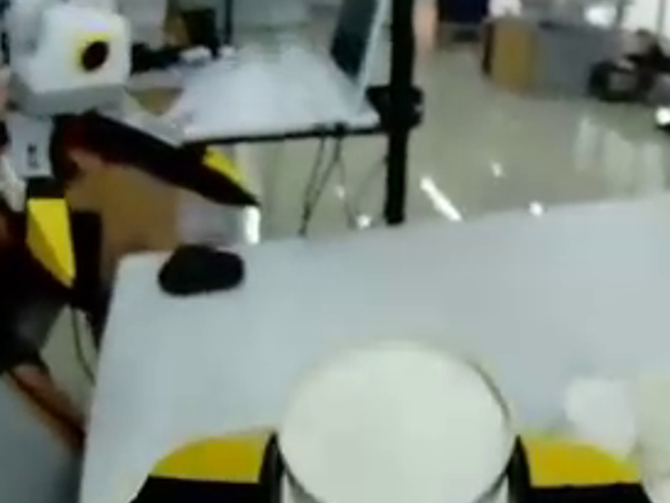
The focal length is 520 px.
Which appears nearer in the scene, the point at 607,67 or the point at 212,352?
the point at 212,352

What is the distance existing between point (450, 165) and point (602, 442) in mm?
3093

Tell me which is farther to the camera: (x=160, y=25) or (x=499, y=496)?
(x=160, y=25)

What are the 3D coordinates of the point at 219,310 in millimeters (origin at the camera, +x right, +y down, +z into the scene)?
(-118, 61, 521)

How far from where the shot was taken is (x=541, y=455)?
0.097 m

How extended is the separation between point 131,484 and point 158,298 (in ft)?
0.804

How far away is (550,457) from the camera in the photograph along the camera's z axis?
9.5 cm

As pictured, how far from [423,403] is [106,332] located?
0.451m

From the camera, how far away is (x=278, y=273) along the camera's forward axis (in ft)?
1.924

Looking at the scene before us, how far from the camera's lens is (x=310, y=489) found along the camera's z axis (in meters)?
0.098

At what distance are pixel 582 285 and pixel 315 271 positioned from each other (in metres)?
0.307

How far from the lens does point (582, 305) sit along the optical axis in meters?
0.514

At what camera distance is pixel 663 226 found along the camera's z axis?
679 millimetres

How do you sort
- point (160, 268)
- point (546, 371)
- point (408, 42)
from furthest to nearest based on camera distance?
1. point (408, 42)
2. point (160, 268)
3. point (546, 371)

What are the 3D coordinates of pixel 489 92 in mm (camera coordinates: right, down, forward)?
(1582, -1639, 5023)

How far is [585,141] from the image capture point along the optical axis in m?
3.753

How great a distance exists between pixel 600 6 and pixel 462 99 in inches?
80.09

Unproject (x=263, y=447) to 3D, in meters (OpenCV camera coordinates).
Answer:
(-0.015, 0.041, 0.103)

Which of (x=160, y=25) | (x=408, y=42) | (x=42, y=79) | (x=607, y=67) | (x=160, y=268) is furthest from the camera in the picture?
(x=160, y=25)

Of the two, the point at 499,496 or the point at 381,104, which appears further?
the point at 381,104

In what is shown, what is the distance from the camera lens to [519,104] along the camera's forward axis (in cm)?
461.9

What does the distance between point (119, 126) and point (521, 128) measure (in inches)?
162.34

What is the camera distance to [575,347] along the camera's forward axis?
0.457m
